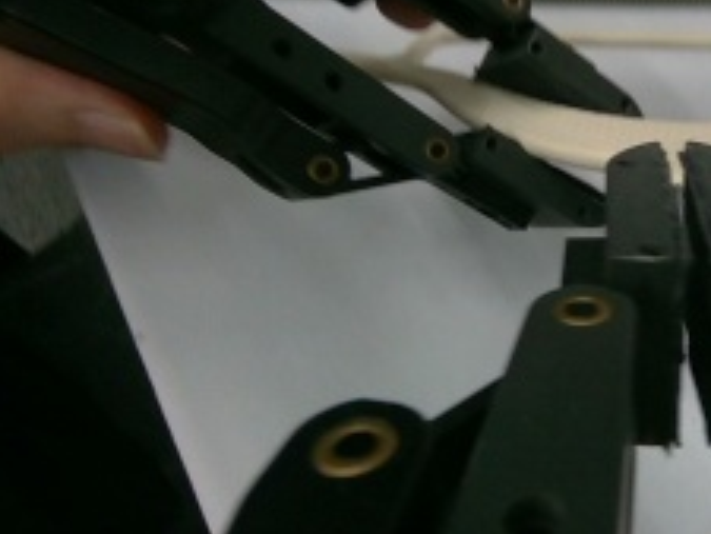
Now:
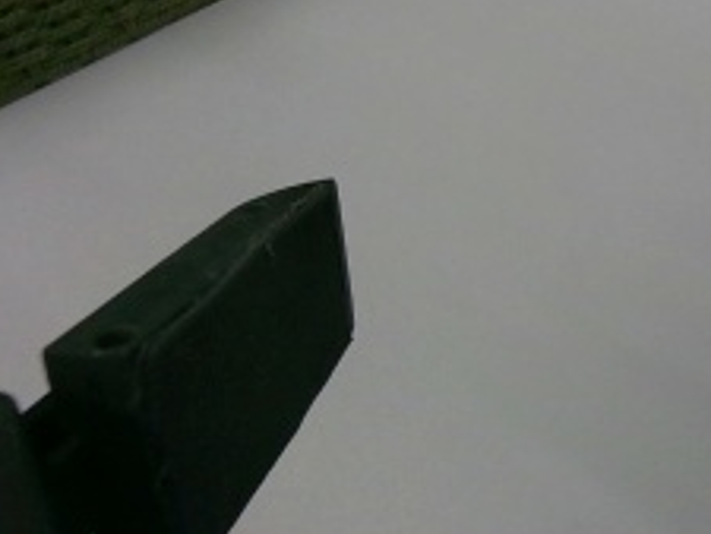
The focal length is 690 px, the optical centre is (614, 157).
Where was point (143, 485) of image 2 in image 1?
on the gripper
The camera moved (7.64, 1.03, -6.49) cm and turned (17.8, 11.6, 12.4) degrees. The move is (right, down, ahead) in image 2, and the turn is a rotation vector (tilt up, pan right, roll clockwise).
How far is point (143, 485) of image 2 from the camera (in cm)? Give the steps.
Same point in image 1: it moves with the camera, so can't triangulate
Depth by eye ≈ 5.9 cm
